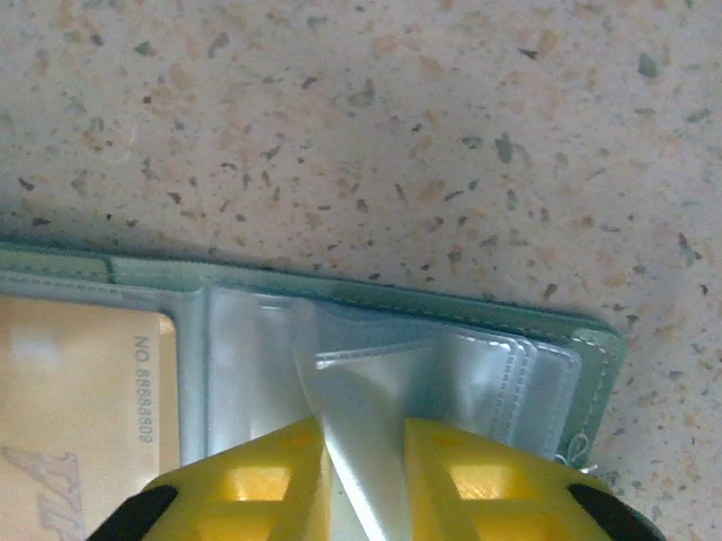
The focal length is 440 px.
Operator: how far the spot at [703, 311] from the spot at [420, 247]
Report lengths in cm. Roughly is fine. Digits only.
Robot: 6
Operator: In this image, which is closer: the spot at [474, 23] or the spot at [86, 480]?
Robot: spot at [474, 23]
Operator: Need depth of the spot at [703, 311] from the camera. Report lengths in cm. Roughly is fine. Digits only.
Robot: 9
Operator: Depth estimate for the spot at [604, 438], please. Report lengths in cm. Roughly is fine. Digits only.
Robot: 10
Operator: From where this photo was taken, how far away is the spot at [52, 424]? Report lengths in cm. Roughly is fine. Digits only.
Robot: 9
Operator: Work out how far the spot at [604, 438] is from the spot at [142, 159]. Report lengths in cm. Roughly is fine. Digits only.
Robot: 11
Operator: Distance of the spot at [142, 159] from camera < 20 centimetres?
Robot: yes
